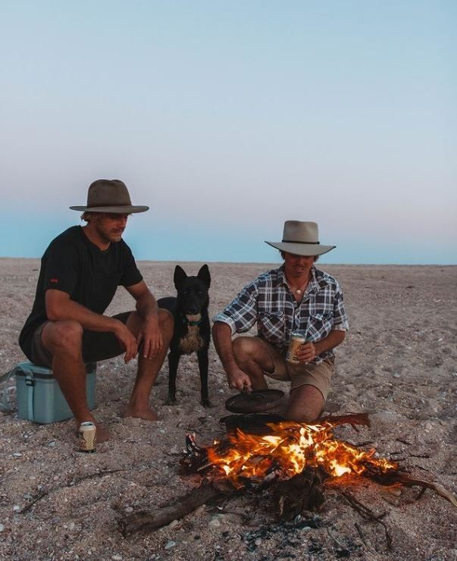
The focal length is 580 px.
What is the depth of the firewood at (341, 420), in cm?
416.4
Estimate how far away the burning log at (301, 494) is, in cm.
306.2
